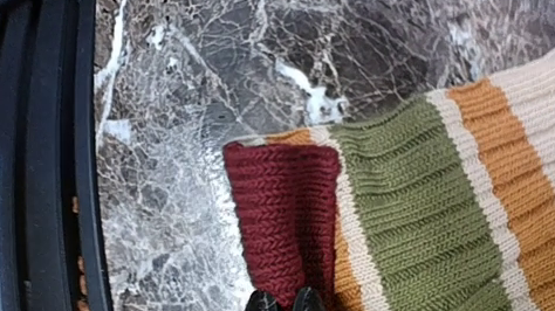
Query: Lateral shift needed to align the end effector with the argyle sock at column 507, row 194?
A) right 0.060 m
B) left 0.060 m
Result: A
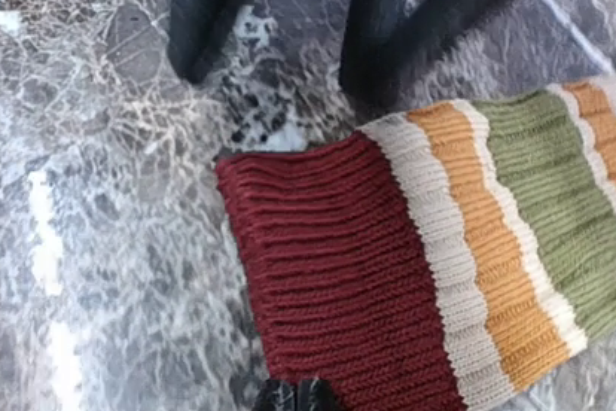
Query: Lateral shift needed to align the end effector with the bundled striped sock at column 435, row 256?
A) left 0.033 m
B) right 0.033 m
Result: B
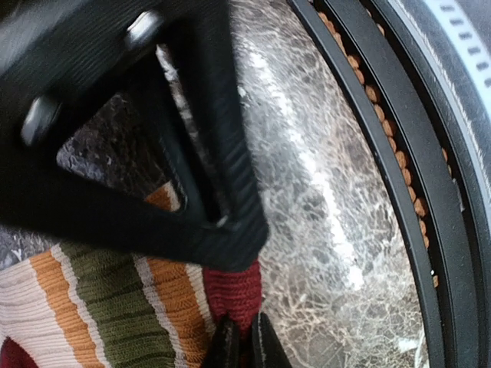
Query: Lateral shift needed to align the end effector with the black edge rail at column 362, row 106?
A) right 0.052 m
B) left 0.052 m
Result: A
